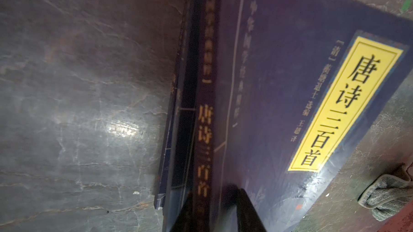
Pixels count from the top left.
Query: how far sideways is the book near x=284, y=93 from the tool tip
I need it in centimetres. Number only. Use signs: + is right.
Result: 3.8
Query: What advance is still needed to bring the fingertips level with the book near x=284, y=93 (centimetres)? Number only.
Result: 1.9
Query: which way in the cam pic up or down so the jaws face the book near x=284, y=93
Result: up
